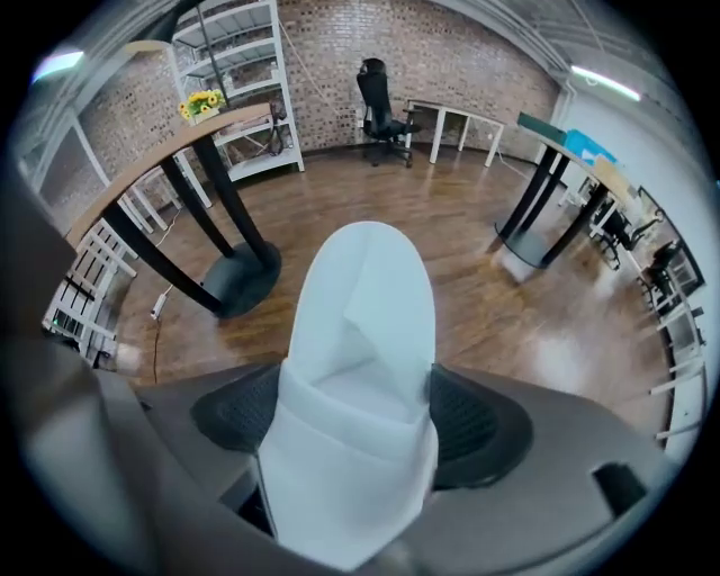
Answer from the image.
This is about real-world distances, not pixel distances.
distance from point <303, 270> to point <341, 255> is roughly 0.85 m
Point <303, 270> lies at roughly 0.92 m from the camera.
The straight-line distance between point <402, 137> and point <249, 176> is 2.31 m.
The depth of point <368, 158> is 1.87 m.
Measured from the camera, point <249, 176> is 1.79 m away.
